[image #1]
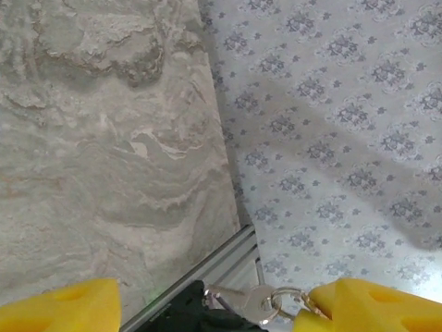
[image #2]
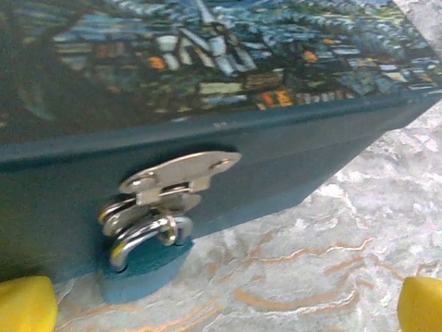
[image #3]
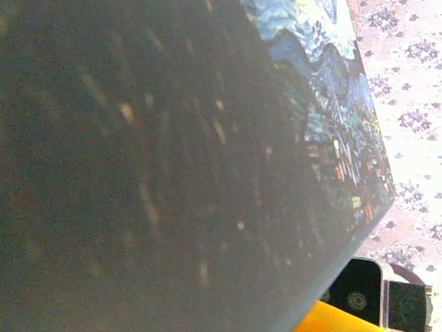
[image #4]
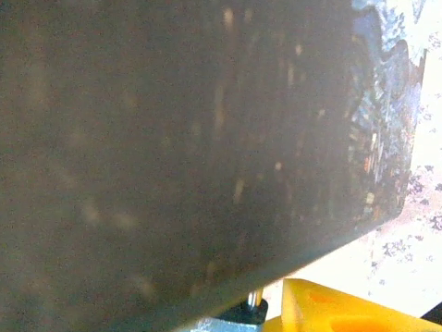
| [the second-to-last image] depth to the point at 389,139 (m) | 0.613 |
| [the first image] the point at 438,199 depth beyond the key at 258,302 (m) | 0.128 |
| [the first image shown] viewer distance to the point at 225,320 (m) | 0.416 |
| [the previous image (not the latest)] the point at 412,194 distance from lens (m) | 0.590 |
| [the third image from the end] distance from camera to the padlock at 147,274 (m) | 0.095 |
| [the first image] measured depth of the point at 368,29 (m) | 0.587 |
